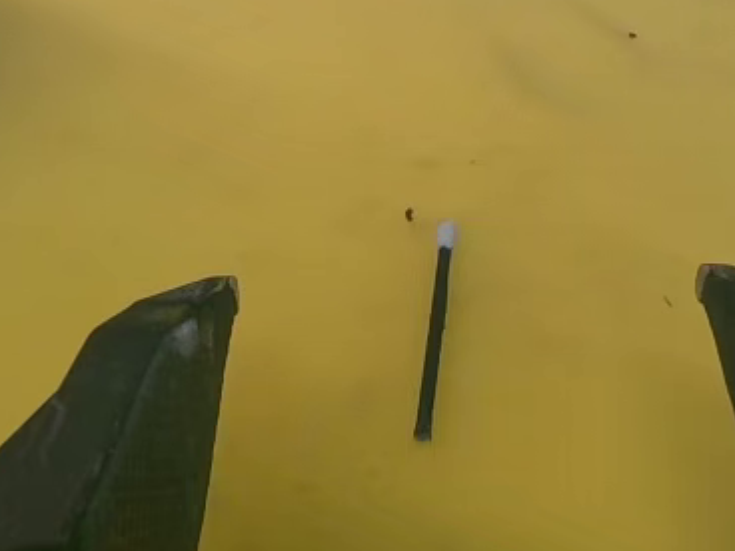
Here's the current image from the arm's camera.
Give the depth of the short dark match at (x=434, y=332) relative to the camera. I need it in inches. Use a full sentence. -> The short dark match at (x=434, y=332) lies at roughly 5.0 in from the camera.
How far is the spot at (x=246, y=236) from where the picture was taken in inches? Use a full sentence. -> The spot at (x=246, y=236) lies at roughly 5.4 in from the camera.
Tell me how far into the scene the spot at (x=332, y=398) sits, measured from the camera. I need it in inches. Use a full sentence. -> From the lens, the spot at (x=332, y=398) is about 4.7 in away.
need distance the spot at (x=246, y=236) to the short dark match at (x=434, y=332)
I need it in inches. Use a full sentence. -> Measured in 3D, the distance from the spot at (x=246, y=236) to the short dark match at (x=434, y=332) is 1.5 in.
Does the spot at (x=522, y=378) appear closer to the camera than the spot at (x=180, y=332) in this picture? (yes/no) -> No
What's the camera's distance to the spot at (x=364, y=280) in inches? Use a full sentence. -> The spot at (x=364, y=280) lies at roughly 5.3 in from the camera.
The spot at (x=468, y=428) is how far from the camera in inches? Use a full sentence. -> The distance from the camera to the spot at (x=468, y=428) is 4.6 in.
